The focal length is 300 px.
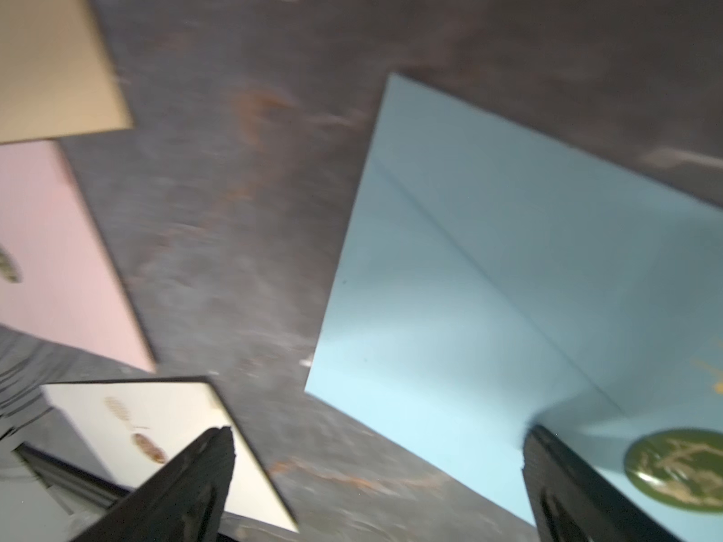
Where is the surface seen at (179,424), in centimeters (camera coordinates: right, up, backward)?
(-11.1, -8.8, -19.2)

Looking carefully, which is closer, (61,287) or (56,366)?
(61,287)

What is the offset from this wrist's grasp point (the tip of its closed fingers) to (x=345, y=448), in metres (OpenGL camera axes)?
(-0.013, -0.024, -0.041)

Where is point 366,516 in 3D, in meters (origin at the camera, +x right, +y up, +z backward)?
(0.003, -0.117, -0.155)

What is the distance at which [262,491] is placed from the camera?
185mm

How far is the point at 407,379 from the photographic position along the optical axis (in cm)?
10.4

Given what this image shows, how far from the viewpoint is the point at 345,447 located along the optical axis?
0.447 ft

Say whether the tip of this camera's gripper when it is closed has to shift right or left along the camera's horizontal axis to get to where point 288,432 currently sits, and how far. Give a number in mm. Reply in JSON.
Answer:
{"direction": "left", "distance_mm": 41}

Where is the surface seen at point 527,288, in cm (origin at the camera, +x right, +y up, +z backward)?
(4.2, -0.4, -7.5)

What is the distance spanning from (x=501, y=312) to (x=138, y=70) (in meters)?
0.125

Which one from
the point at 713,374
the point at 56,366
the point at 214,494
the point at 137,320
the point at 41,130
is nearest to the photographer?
the point at 713,374

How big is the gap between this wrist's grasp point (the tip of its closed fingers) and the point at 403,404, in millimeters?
18

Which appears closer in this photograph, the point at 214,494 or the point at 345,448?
the point at 214,494

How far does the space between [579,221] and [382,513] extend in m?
0.151

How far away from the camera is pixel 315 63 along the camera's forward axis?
7.4 centimetres

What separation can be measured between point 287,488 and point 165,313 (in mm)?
112

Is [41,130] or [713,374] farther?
[41,130]

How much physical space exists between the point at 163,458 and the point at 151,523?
0.680 feet

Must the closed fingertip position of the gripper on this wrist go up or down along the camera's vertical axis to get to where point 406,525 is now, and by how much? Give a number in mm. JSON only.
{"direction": "down", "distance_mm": 63}

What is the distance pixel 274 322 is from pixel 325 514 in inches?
4.76

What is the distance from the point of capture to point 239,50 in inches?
3.14

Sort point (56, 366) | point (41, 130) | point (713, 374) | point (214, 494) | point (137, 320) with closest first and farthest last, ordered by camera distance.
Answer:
1. point (713, 374)
2. point (214, 494)
3. point (41, 130)
4. point (137, 320)
5. point (56, 366)

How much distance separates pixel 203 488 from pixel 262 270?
2.39 inches

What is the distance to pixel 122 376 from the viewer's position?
197mm

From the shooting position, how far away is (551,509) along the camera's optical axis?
0.080 m

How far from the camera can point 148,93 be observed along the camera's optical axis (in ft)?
0.320

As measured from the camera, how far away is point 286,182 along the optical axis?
9.1 cm
